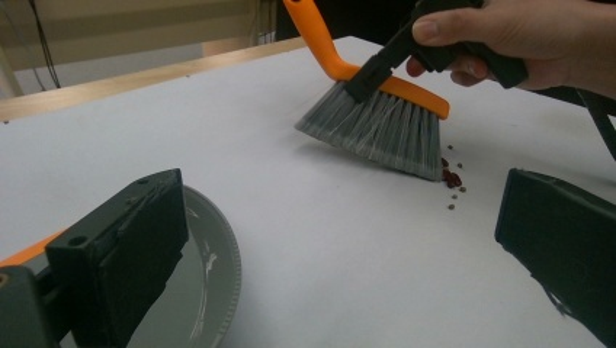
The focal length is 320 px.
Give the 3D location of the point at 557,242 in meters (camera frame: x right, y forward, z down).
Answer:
(0.057, 0.071, 0.016)

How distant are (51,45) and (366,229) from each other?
1487mm

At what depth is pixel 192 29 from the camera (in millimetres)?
1491

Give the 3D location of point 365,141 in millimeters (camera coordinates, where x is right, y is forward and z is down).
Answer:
(54, 289, -29)

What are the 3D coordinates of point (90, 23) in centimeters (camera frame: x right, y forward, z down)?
(-84.7, 122.5, -58.8)

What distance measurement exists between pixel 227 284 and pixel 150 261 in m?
0.098

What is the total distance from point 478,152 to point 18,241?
0.404 m

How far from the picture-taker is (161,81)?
44.3cm

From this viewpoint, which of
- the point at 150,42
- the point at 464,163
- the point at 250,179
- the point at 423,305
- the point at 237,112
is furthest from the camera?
the point at 150,42

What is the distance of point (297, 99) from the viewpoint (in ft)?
1.332

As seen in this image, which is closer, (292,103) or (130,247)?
(130,247)

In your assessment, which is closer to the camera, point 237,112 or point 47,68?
point 237,112

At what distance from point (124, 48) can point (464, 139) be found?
1.461 m

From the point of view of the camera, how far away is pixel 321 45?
283 millimetres

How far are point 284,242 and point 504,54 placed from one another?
22.6cm

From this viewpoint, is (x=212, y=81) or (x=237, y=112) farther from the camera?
(x=212, y=81)

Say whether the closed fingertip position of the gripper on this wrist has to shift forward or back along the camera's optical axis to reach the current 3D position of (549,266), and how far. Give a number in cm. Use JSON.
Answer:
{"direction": "back", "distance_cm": 3.9}

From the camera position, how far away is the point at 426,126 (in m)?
0.289

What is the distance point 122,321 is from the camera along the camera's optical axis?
6.2 cm

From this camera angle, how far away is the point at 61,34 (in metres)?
1.187

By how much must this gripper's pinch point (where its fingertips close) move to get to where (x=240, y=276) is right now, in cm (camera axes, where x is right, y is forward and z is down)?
(-4.4, 4.8, 4.6)

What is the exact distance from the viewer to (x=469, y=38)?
236 millimetres

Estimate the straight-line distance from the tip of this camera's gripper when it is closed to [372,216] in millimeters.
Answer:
144

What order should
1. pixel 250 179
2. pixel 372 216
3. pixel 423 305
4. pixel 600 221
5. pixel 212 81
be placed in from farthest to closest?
pixel 212 81 → pixel 250 179 → pixel 372 216 → pixel 423 305 → pixel 600 221

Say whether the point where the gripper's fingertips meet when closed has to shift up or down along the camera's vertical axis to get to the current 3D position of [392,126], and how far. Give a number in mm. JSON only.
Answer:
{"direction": "up", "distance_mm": 49}

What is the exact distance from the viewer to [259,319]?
17.5 centimetres

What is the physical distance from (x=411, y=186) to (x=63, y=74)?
59.07 inches
